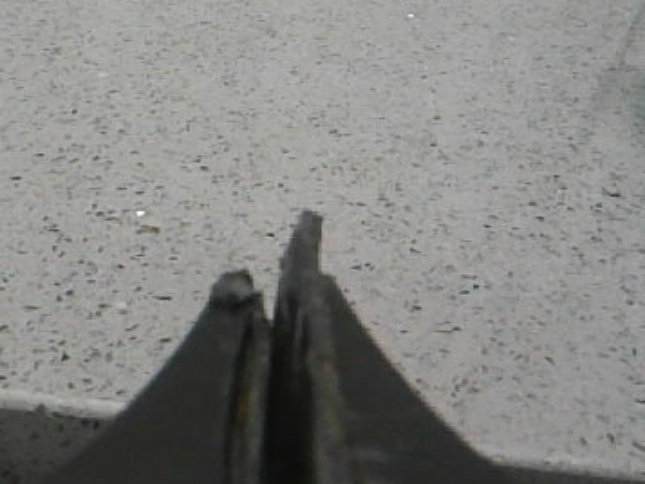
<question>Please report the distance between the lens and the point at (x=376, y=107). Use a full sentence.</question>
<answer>The z-distance from the camera to the point at (x=376, y=107) is 314 millimetres.</answer>
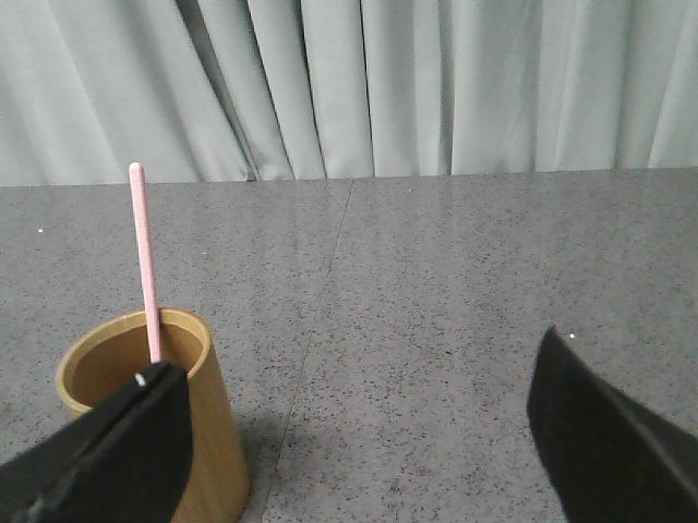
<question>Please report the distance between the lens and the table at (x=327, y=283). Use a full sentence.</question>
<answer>The z-distance from the camera to the table at (x=327, y=283) is 560 millimetres.</answer>
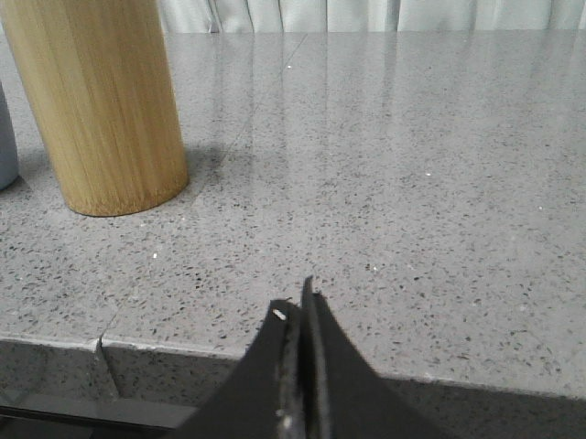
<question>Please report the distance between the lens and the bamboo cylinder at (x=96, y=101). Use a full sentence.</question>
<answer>The z-distance from the camera to the bamboo cylinder at (x=96, y=101) is 240 millimetres.</answer>
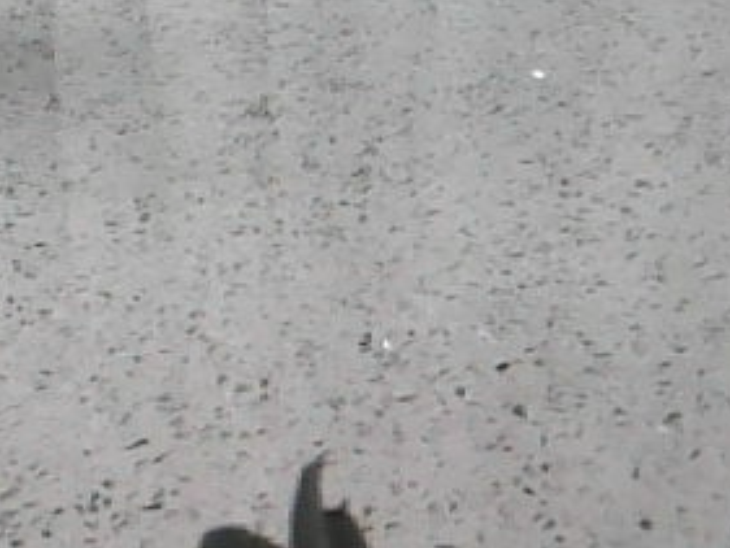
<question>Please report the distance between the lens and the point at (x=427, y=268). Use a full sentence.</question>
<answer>The z-distance from the camera to the point at (x=427, y=268) is 241 millimetres.</answer>
